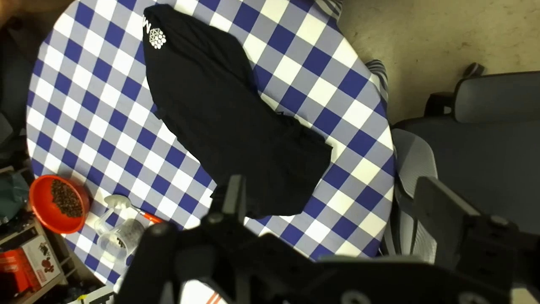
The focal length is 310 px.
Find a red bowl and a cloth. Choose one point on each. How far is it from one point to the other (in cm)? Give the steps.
Red bowl: pixel (62, 224), depth ≈ 84.5 cm
Cloth: pixel (250, 142), depth ≈ 65.0 cm
Difference across the image ≈ 56.7 cm
Depth difference = 84.5 − 65.0 = 19.5 cm
Total distance = √(difference across the image² + depth difference²) = √(56.7² + 19.5²) = 60.0 cm
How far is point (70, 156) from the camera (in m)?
0.822
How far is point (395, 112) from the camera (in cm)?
138.7
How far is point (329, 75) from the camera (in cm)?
61.4
